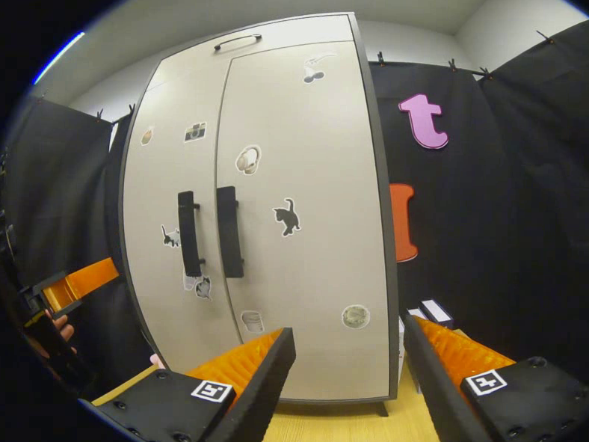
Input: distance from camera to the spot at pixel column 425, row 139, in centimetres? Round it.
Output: about 72 centimetres
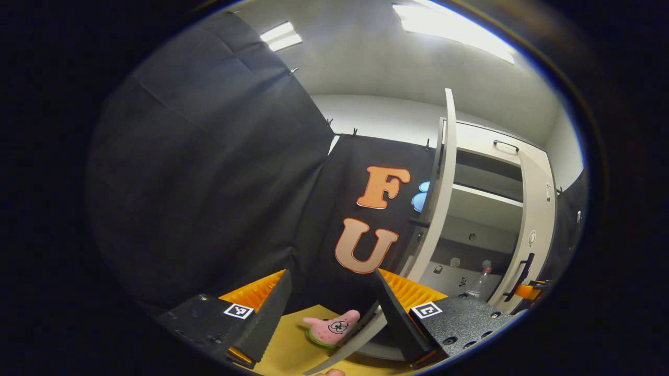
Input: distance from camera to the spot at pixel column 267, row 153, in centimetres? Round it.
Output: about 65 centimetres
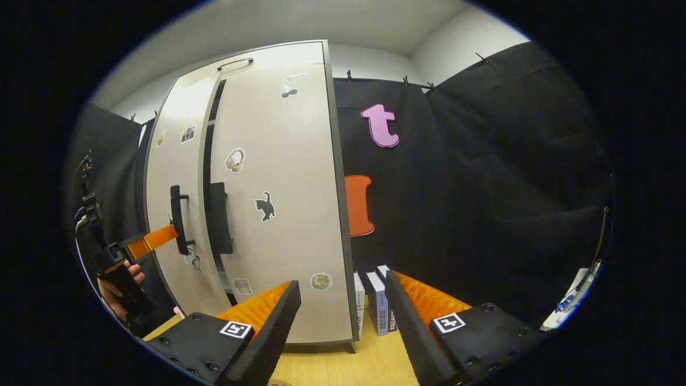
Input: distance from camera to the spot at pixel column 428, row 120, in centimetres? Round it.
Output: about 88 centimetres
